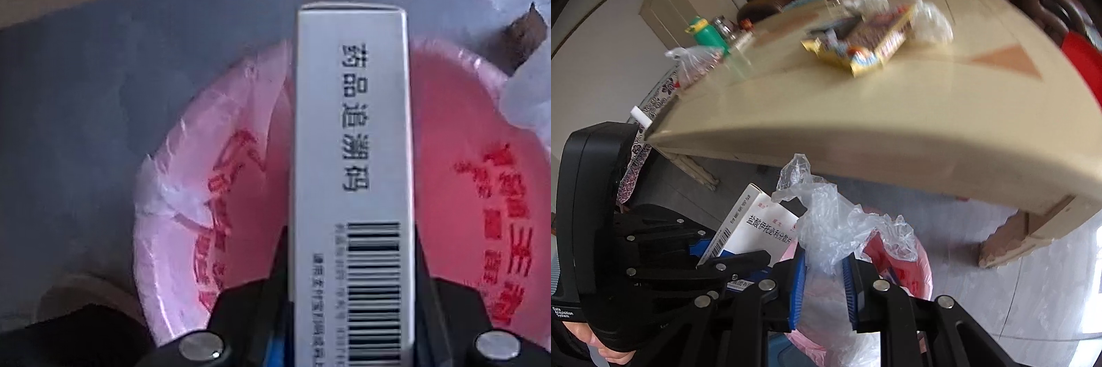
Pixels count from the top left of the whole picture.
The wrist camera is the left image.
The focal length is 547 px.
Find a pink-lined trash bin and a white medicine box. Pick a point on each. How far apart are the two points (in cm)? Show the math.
Pink-lined trash bin: pixel (512, 216), depth ≈ 36.5 cm
White medicine box: pixel (352, 181), depth ≈ 8.7 cm
Offset across the image ≈ 12.8 cm
Depth offset = 36.5 − 8.7 = 27.8 cm
Total distance = √(offset across the image² + depth offset²) = √(12.8² + 27.8²) = 30.6 cm
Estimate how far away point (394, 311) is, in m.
0.083
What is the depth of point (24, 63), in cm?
56.9
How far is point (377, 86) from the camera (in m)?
0.091
